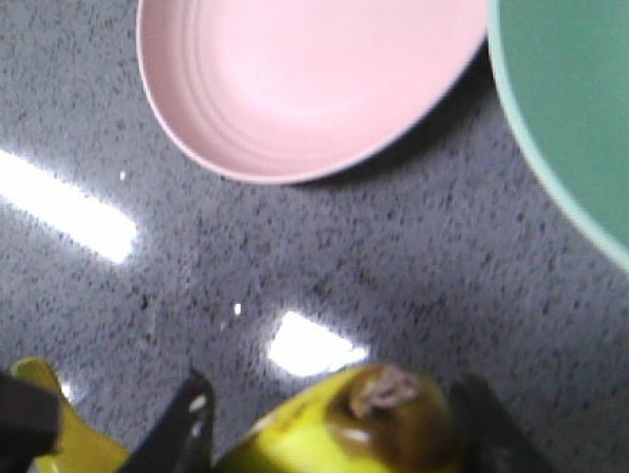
Q1. Identify whichever of the pink plate at 307,37 and the spot at 16,5 lies farther from the camera.
A1. The spot at 16,5.

Q2. Need the farther of the spot at 553,50 and the spot at 245,462 from the camera.
A2. The spot at 553,50.

Q3. farther from camera: the spot at 439,188 than the spot at 621,70? True or false?
A3. True.

Q4. How far do you reckon the spot at 356,260 is from the pink plate at 307,37? (in centimeters) Round it.
A4. About 11 cm.

Q5. Say how far the spot at 553,50 is from the spot at 439,188. (in centimeters) Round it.
A5. About 10 cm.

